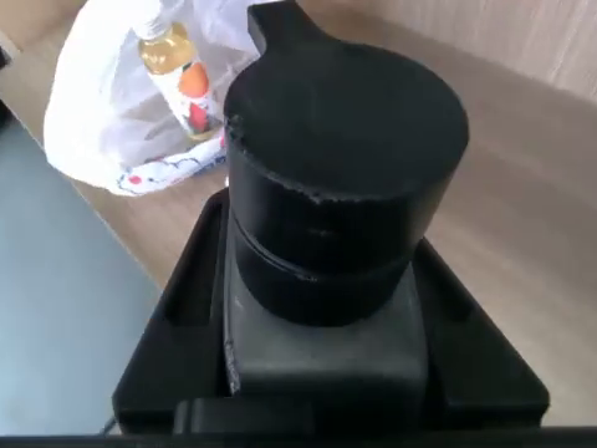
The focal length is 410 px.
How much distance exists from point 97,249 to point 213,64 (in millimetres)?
1054

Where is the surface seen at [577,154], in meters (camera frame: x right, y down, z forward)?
(0.296, -0.074, 0.457)

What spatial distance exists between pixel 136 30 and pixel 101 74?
0.262 ft

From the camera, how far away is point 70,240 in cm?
141.5

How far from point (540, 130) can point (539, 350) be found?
0.246m

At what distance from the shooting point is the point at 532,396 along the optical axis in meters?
0.072

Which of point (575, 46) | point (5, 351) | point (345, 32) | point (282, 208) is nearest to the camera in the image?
point (282, 208)

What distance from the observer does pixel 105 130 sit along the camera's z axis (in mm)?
510

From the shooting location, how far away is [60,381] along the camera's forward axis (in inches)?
46.15

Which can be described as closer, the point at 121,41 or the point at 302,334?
the point at 302,334

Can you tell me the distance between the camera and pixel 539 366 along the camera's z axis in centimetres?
36.9

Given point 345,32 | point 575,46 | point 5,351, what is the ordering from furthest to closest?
point 5,351
point 345,32
point 575,46

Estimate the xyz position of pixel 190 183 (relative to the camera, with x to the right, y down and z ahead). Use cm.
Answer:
(-13.9, -5.3, 51.4)

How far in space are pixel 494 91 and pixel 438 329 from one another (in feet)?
1.659

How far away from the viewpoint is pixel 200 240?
0.328ft

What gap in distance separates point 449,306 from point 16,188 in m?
1.898

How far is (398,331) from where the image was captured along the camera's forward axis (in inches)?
2.94

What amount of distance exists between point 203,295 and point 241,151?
4.2 centimetres

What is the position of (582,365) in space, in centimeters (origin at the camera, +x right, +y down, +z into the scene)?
(24.0, 12.0, 36.6)

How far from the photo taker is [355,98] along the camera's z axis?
0.205 ft

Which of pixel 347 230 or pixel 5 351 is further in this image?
pixel 5 351

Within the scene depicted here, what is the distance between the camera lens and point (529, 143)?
1.544ft
